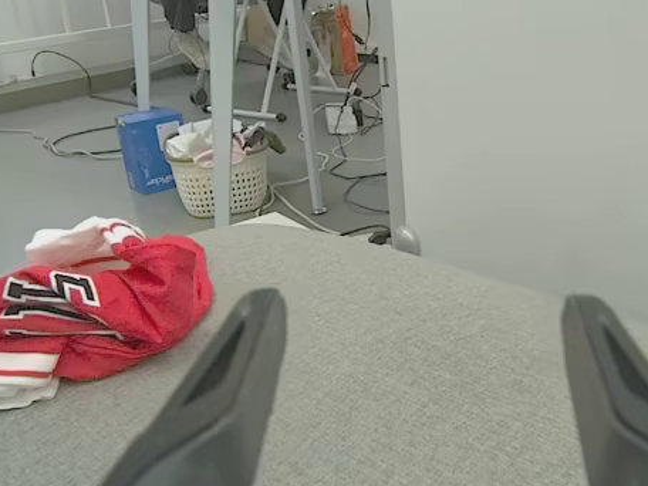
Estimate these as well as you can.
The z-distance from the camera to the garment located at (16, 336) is 400 mm.
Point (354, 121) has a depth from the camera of 2249 mm.
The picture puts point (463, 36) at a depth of 704 mm.
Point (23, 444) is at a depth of 372 mm.
